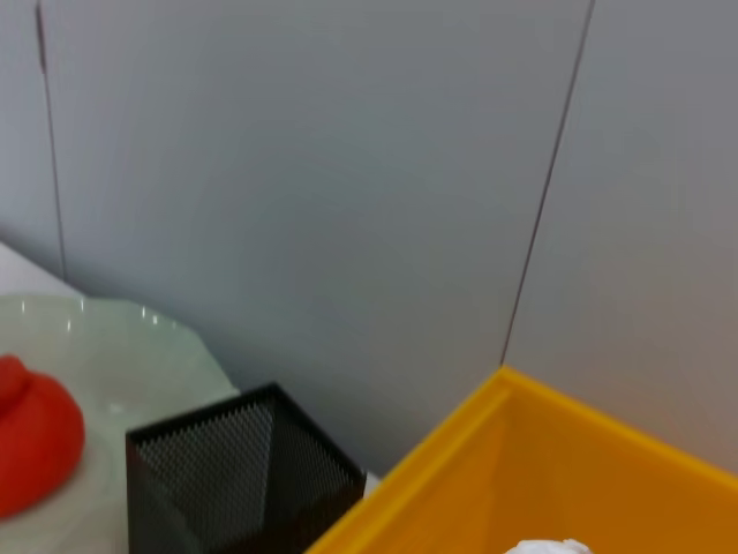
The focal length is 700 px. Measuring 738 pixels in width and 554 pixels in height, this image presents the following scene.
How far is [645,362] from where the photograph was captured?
14.11 inches

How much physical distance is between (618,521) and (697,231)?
14.0 cm

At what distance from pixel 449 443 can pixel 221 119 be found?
0.273 m

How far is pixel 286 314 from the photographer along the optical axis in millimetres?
491

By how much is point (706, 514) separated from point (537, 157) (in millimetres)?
182

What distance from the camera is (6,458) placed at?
35.9 cm

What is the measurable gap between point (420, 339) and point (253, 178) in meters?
0.155

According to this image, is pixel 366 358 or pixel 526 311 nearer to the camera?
pixel 526 311

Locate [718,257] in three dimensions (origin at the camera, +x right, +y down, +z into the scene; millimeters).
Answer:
(157, -10, 324)

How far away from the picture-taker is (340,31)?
15.42 inches

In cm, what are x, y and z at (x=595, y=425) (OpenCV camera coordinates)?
(10.2, 6.8, 32.6)

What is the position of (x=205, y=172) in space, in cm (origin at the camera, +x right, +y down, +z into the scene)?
(-11.9, -7.4, 48.9)

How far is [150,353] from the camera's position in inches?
18.13

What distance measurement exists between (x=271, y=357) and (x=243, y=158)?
14.7cm

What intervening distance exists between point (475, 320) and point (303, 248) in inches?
5.02

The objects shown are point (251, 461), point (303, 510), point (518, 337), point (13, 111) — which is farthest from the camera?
point (13, 111)

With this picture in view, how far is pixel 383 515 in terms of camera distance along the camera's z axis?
0.867 ft

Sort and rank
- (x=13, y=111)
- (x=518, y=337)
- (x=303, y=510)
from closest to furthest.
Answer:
(x=303, y=510)
(x=518, y=337)
(x=13, y=111)

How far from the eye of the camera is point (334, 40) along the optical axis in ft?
1.300

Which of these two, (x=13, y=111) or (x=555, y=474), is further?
(x=13, y=111)

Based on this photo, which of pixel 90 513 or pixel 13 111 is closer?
pixel 90 513

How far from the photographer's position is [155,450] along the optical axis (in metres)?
0.291

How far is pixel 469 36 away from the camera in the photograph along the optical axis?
35.3 cm
